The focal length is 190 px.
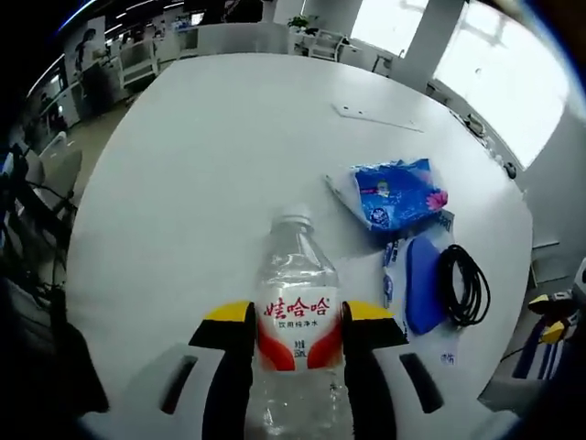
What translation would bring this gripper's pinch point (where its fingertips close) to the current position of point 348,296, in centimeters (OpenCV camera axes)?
(4.6, 1.8, 3.3)

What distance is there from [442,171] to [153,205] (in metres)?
0.503

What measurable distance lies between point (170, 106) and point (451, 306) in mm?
529

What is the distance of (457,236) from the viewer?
23.2 cm

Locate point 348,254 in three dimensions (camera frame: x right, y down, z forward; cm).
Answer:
(4.8, 3.4, 18.0)

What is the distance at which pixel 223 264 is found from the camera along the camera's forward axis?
151 mm

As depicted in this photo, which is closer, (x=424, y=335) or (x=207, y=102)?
(x=424, y=335)

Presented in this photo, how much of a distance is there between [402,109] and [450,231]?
475 millimetres

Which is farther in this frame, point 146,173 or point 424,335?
point 146,173

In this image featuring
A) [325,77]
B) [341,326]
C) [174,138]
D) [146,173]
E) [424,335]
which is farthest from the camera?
[325,77]

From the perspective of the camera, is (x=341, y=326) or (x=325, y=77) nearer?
(x=341, y=326)

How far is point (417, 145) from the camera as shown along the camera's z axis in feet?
1.175

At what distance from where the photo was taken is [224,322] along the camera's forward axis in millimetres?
82

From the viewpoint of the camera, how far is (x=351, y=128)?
1.022 feet

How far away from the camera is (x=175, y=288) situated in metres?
0.130

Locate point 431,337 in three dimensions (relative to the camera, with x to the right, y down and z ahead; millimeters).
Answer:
(139, 124, 137)

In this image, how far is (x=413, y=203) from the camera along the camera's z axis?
0.185 metres

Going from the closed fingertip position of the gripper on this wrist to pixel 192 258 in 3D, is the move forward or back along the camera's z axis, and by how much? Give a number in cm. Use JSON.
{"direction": "forward", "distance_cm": 2.3}

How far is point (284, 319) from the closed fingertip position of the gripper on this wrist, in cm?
3.3

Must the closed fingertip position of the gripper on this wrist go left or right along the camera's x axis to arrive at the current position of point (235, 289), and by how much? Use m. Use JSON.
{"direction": "left", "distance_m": 0.048}

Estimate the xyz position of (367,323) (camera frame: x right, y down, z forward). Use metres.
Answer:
(0.034, 0.051, 0.081)

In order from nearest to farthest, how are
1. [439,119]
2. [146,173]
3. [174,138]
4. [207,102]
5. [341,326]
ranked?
[341,326]
[146,173]
[174,138]
[207,102]
[439,119]

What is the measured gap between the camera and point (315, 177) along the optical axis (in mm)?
225

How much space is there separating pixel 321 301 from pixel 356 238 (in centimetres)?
10.7

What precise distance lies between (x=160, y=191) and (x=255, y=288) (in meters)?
0.148

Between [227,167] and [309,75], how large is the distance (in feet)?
1.497

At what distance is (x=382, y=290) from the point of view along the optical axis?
16.5 cm
